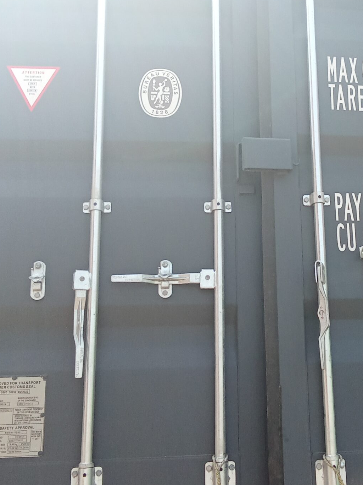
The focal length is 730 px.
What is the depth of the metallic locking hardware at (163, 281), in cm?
249.0
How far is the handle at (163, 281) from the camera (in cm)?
249.0
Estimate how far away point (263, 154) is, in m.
2.533
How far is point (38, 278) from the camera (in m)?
2.433
